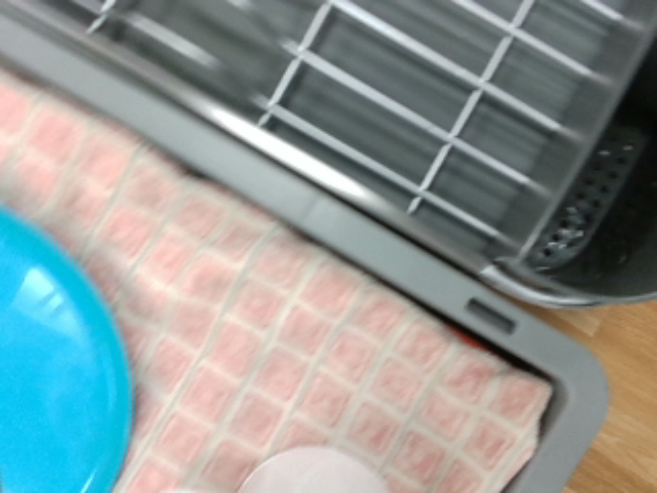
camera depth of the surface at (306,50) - 12.6 in
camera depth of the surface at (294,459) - 10.1 in
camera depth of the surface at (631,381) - 14.1 in
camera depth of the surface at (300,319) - 10.2 in
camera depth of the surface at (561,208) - 12.1 in
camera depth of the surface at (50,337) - 10.4 in
